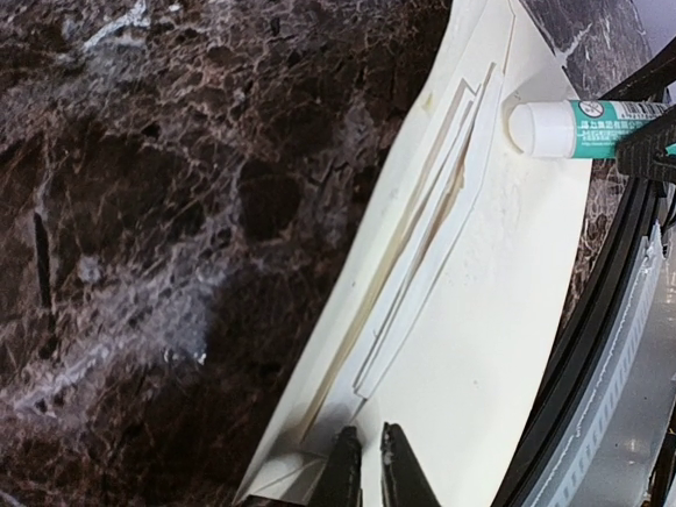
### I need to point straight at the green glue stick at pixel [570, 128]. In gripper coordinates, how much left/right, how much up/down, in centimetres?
Go 7.3 centimetres to the right and 6.8 centimetres up.

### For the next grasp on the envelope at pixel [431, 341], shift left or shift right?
Easy: right.

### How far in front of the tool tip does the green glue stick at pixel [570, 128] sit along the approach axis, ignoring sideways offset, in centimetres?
7.0 centimetres in the pointing direction.

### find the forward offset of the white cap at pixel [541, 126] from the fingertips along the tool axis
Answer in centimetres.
Approx. 7.4 centimetres.

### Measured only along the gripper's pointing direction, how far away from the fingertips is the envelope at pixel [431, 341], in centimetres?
2.9 centimetres ahead.

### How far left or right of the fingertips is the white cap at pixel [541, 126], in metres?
Estimate: 0.062 metres to the right.

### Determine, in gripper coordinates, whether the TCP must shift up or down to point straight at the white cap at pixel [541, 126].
In the gripper's own frame, pointing straight at the white cap at pixel [541, 126] requires the gripper to move up.

